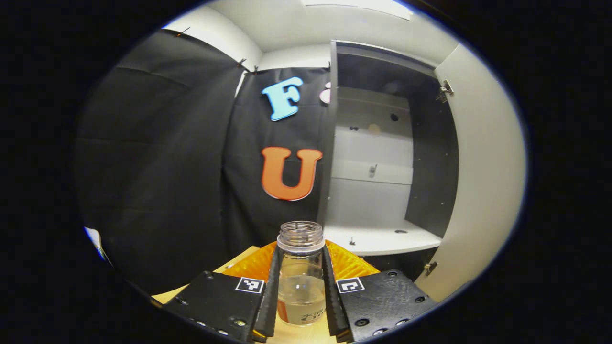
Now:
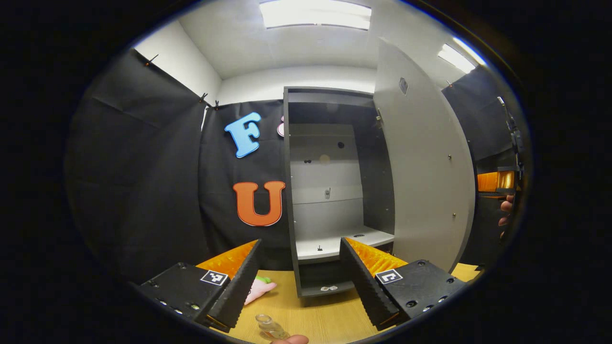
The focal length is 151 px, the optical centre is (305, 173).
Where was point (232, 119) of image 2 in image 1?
[271, 82]
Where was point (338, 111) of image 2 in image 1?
[395, 77]
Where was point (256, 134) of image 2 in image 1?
[296, 98]
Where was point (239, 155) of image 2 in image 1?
[274, 117]
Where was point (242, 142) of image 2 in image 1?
[279, 105]
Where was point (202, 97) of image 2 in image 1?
[239, 62]
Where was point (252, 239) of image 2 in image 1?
[273, 213]
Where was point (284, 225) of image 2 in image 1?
[313, 201]
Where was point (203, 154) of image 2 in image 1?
[234, 116]
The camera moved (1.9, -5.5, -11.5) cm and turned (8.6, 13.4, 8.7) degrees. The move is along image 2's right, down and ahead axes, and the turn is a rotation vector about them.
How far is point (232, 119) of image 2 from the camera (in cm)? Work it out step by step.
Same point in image 1: (271, 82)
Lens distortion: too large to triangulate
Depth by eye: about 90.1 cm
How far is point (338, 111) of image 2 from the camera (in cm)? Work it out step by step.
Same point in image 1: (395, 77)
Lens distortion: too large to triangulate
Depth by eye: about 53.9 cm
